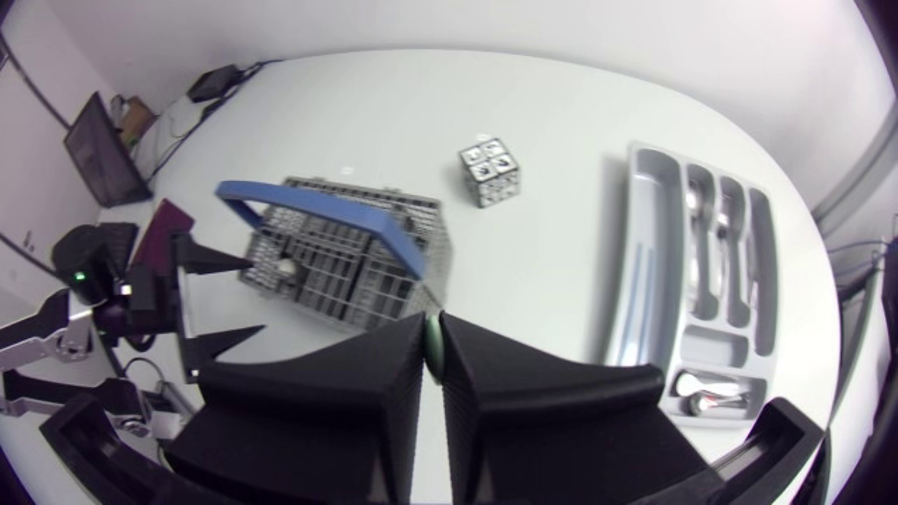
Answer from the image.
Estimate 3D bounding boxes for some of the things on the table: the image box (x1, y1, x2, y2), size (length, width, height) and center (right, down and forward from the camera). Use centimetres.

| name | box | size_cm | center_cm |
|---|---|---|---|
| black and white cube | [460, 139, 521, 208] | [6.5, 6.3, 6.0] | [5.4, -10.3, 42.3] |

